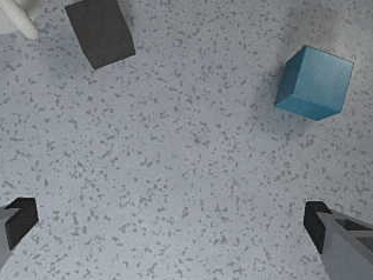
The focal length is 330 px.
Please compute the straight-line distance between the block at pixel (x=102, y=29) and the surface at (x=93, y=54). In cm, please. approximately 1.8 cm
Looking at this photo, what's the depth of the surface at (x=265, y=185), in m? approximately 0.266 m
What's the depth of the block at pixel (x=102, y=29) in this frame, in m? approximately 0.235 m
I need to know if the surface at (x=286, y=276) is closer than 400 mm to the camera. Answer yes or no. yes
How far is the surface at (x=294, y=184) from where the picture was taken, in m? approximately 0.268 m
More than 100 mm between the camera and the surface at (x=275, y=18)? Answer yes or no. yes
